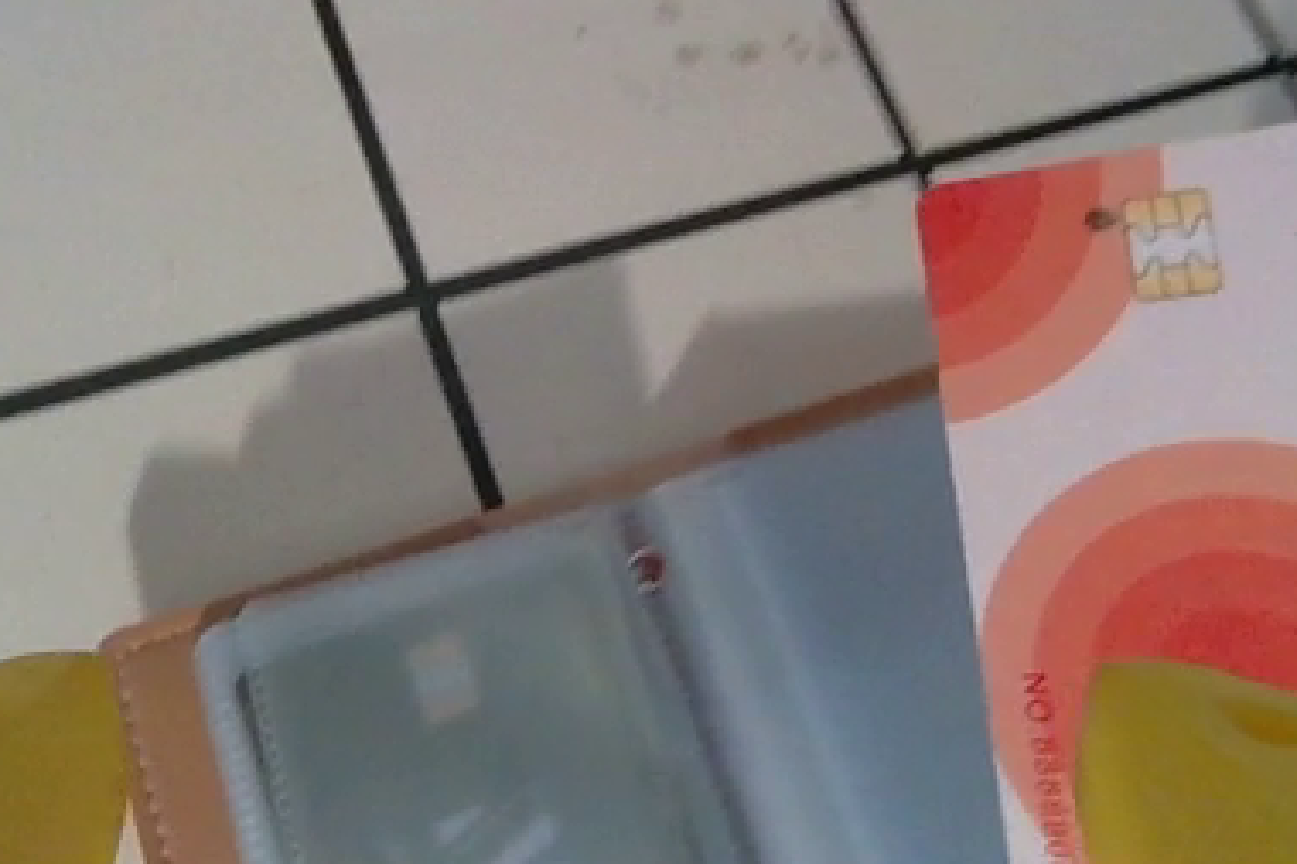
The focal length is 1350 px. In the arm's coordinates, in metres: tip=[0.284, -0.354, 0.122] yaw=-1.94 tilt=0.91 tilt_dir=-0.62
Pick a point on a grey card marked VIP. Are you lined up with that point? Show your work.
Grey card marked VIP: pixel (482, 770)
Spot straight below the gripper: (364, 773)
Offset right in the image ≈ 0.017 m
Offset up in the image ≈ 0.001 m
Image right, in the arm's axes = (cos(yaw), sin(yaw)) = (cos(-1.94), sin(-1.94)) = (-0.361, -0.933)
Image up, in the arm's axes = (-sin(yaw), cos(yaw)) = (0.933, -0.361)
Move = offset right · image right + offset up · image up = 0.017 · (-0.361, -0.933) + 0.001 · (0.933, -0.361) = (-0.005, -0.016) m
Target = tip + move = (0.284, -0.354) + (-0.005, -0.016) = (0.279, -0.370) m
Length of the move = √((-0.005)² + (-0.016)²) = 0.017 m
Lined up (within 0.02 m)? 0.017 < 0.02, so yes
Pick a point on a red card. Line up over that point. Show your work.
Red card: pixel (1165, 466)
Spot straight below the gripper: (364, 773)
Offset right in the image ≈ 0.071 m
Offset up in the image ≈ 0.028 m
Image right, in the arm's axes = (cos(yaw), sin(yaw)) = (cos(-1.94), sin(-1.94)) = (-0.361, -0.933)
Image up, in the arm's axes = (-sin(yaw), cos(yaw)) = (0.933, -0.361)
Move = offset right · image right + offset up · image up = 0.071 · (-0.361, -0.933) + 0.028 · (0.933, -0.361) = (0.000, -0.076) m
Target = tip + move = (0.284, -0.354) + (0.000, -0.076) = (0.284, -0.430) m
Length of the move = √(0.000² + (-0.076)²) = 0.076 m
Lined up already (within 0.02 m)? 0.076 ≥ 0.02, so no
